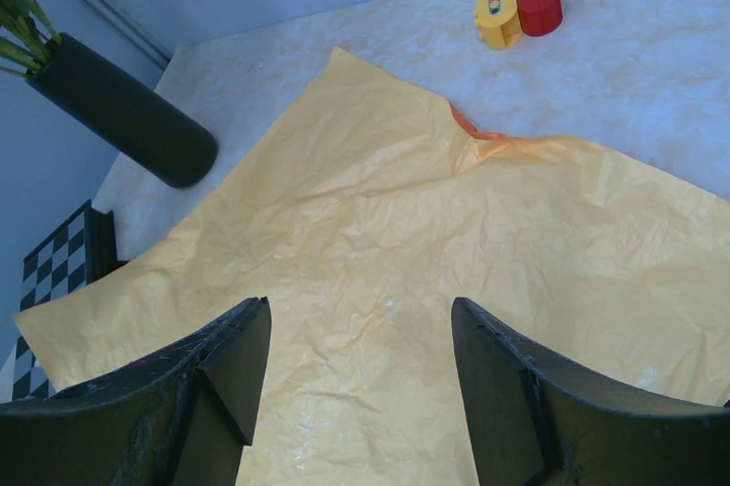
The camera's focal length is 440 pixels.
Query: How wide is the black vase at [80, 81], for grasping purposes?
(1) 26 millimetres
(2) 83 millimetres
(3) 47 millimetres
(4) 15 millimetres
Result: (2)
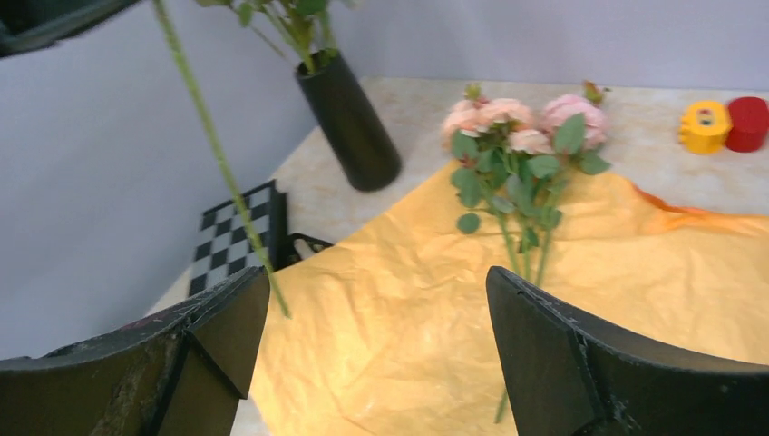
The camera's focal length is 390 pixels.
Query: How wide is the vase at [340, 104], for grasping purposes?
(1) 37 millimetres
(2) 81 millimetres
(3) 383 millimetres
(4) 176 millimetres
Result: (2)
